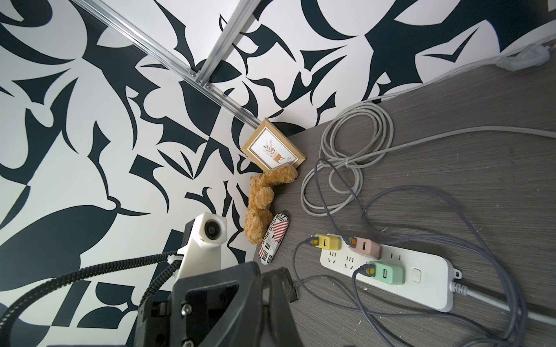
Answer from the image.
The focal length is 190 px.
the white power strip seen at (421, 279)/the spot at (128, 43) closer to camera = the white power strip seen at (421, 279)
